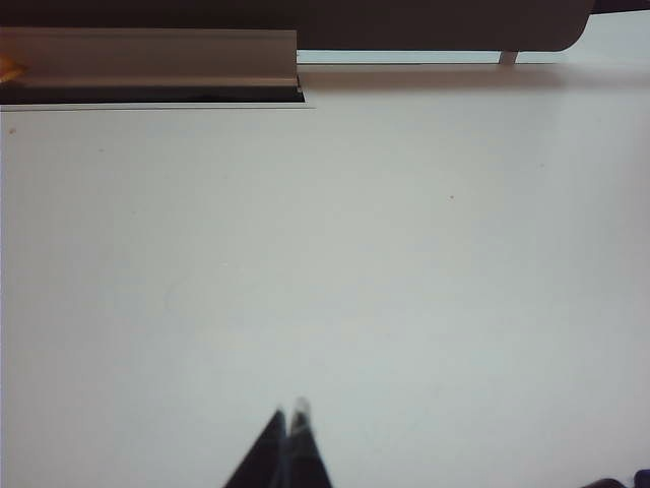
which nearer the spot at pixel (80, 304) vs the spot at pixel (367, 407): The spot at pixel (367, 407)
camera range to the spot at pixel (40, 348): 25 centimeters
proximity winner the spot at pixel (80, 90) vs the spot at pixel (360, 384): The spot at pixel (360, 384)
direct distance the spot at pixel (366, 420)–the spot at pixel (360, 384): 2 centimeters
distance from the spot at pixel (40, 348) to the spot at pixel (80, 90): 39 centimeters
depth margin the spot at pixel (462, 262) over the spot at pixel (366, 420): 10 centimeters
